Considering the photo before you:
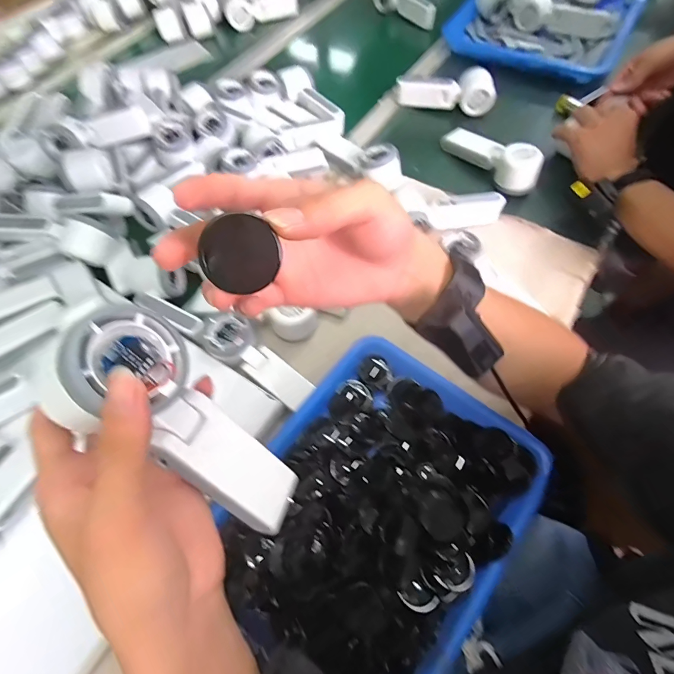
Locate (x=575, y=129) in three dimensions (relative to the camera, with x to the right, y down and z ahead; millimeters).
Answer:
(364, -316, 582)

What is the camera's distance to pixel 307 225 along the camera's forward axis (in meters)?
0.18

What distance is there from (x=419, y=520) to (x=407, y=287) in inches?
9.08

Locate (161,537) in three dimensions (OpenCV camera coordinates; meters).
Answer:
(-0.083, 0.095, 0.181)

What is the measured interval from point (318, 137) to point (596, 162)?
1.403 feet

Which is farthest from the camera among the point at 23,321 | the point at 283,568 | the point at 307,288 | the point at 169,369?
the point at 23,321

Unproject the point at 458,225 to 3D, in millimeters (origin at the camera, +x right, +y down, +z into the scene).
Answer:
(177, -162, 558)

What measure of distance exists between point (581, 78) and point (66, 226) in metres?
0.90

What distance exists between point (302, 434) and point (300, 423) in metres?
0.01

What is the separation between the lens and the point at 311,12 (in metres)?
0.99

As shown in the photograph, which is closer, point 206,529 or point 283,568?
point 206,529

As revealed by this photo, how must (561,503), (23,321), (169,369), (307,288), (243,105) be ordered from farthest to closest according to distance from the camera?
(243,105), (561,503), (23,321), (307,288), (169,369)

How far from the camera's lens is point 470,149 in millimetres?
616

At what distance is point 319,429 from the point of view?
0.44m

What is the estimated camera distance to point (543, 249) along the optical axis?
55.0 centimetres

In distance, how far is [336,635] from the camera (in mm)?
334

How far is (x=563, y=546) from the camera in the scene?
43.9 centimetres

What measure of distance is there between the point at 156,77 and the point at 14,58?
357 mm

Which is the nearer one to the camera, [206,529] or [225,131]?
[206,529]

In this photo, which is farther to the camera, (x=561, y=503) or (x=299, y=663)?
(x=561, y=503)

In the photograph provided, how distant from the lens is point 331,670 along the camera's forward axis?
32.4cm

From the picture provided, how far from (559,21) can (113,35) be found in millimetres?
985

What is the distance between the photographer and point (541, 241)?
0.55 meters
